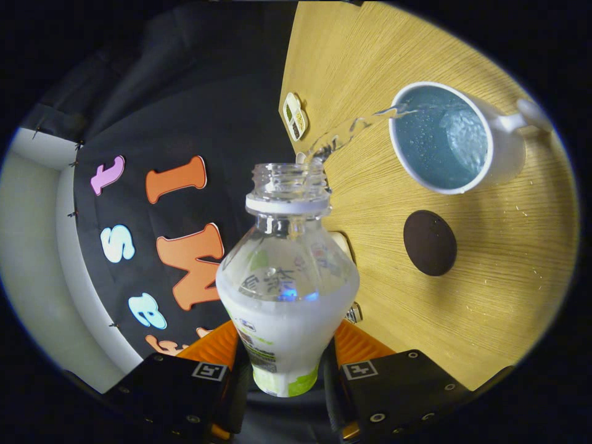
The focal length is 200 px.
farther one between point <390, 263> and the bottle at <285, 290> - point <390, 263>
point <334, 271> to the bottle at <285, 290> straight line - 2.2 centimetres
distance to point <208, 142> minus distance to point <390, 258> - 36.3 centimetres
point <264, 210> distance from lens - 7.6 centimetres
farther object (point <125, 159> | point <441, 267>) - point <125, 159>
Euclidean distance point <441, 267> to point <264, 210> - 30.1 centimetres
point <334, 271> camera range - 7.9 centimetres
